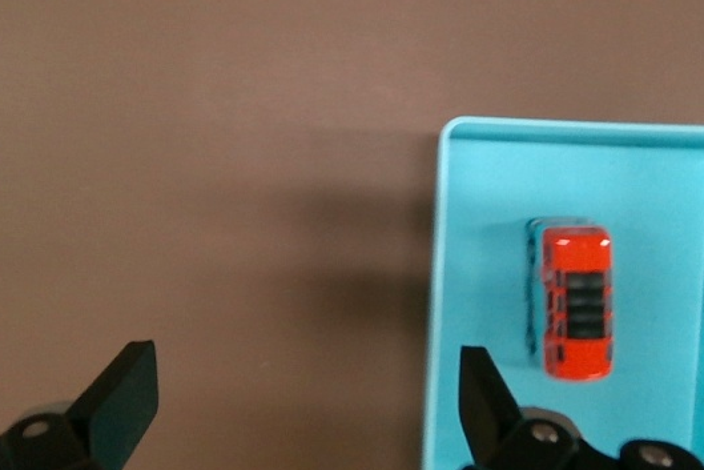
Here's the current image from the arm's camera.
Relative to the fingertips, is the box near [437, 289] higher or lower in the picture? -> higher
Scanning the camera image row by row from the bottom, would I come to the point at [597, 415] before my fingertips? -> yes
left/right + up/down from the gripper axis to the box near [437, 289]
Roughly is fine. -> right: 7 centimeters / down: 4 centimeters
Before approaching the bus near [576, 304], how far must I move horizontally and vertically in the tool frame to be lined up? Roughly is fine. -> right: 18 centimeters / down: 6 centimeters
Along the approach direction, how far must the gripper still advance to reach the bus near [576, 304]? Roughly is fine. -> 20 centimeters
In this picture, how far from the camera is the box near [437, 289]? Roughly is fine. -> 35 centimeters
